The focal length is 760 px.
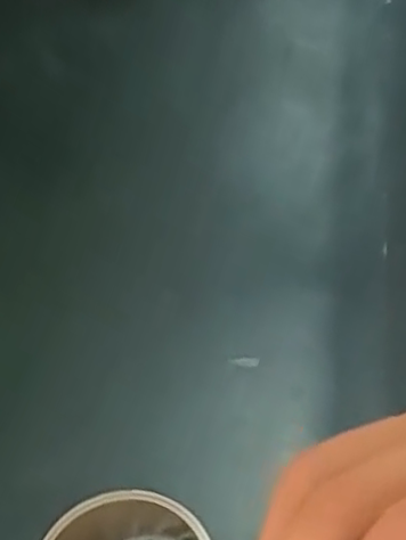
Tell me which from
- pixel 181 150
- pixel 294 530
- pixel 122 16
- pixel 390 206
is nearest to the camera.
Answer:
pixel 294 530

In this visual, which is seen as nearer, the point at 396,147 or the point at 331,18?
the point at 396,147

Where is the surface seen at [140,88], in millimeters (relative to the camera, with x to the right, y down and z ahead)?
(-32, -95, 412)

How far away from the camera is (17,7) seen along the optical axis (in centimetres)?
45.5

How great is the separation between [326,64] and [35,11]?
17.1 centimetres

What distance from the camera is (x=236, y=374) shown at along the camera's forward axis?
12.38 inches

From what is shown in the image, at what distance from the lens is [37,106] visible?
0.411 meters

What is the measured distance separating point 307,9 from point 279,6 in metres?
0.015

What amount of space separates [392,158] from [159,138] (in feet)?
0.385

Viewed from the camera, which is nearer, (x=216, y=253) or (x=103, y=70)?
(x=216, y=253)

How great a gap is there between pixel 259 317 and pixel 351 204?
0.236ft

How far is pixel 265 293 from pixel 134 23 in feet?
0.608

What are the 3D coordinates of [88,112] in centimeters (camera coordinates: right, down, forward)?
(-5.9, -8.1, 40.7)

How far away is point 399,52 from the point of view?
403 millimetres

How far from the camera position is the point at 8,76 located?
1.395 feet

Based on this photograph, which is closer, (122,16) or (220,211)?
(220,211)

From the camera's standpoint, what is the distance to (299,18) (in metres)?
0.415

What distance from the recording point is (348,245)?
0.348 metres

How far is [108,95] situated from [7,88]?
0.055m

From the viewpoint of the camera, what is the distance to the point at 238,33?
16.41 inches

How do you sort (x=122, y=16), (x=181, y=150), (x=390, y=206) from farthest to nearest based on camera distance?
(x=122, y=16) → (x=181, y=150) → (x=390, y=206)

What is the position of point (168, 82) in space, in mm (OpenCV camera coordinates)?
(-17, -98, 409)

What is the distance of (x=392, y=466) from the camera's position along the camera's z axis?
0.573 ft
